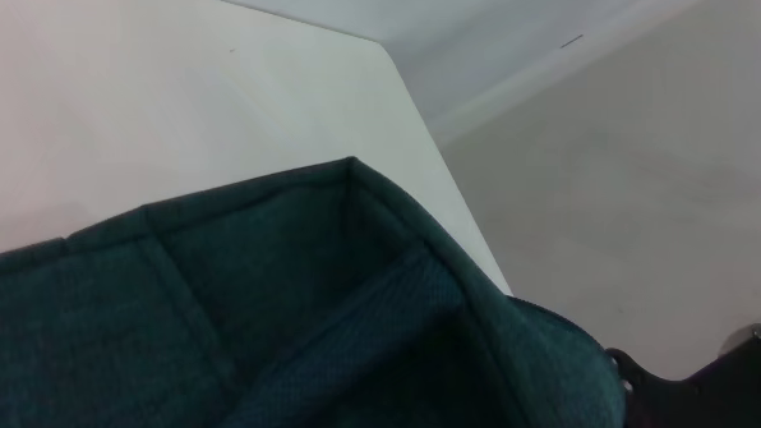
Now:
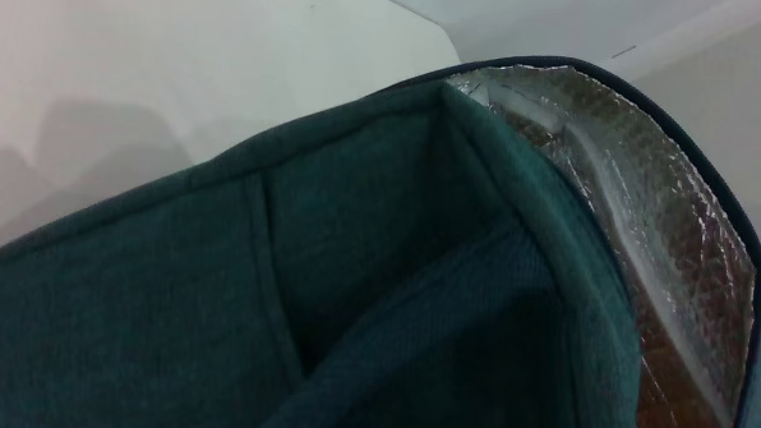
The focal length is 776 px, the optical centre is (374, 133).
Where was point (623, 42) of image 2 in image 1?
[567, 34]
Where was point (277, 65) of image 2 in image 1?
[191, 119]
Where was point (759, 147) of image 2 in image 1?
[711, 122]
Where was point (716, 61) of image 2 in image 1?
[664, 41]
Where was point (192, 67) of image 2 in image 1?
[95, 139]
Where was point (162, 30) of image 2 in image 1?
[62, 108]
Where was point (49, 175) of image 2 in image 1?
out of view
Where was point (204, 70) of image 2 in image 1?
[109, 140]
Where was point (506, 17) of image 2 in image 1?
[441, 26]
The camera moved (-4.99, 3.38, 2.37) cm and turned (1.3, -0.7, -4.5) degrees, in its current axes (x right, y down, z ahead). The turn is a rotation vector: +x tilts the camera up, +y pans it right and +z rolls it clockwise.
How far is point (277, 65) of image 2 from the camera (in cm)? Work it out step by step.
Same point in image 1: (191, 119)
Lens distortion: small
Without the rotation = (191, 119) rotated by (-1.3, 0.7, 4.5) degrees = (202, 123)
Disparity in x = 202 - 277 = -75 px
Pixels from centre = 202 - 374 = -172 px
Depth = (focal length × move right - pixels from centre × move ahead) / disparity = (776 × (-4.99) - (-172) × 2.37) / (-75) = (-3872.24 - (-407.64)) / (-75) = -3464.6 / (-75) = 46.2 cm
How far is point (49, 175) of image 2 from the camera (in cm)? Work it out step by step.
Same point in image 1: out of view, so can't triangulate
Depth ≈ 27.3 cm
